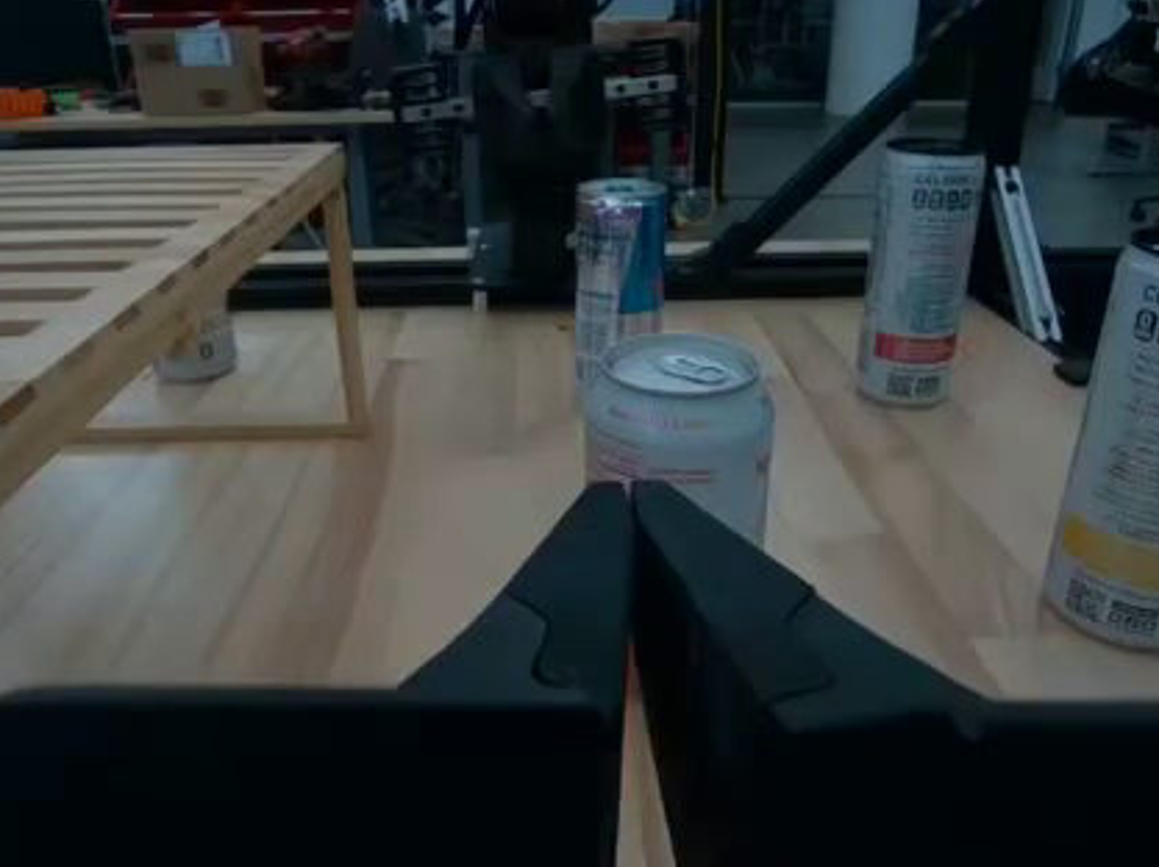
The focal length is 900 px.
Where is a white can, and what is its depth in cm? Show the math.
Location: (679, 412)
Endpoints: (588, 425), (771, 443)
Size in the image = √((771 − 588)² + (443 − 425)²) = 184 px
Real size ≈ 6.0 cm
Distance = focal length × real size / size in the image = 900 × 6.0 / 184 = 29.3 cm
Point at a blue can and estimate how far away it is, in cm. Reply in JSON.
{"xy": [623, 204], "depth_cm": 48.5}
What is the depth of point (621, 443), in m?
0.293
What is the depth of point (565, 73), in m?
0.522
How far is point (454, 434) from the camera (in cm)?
53.9
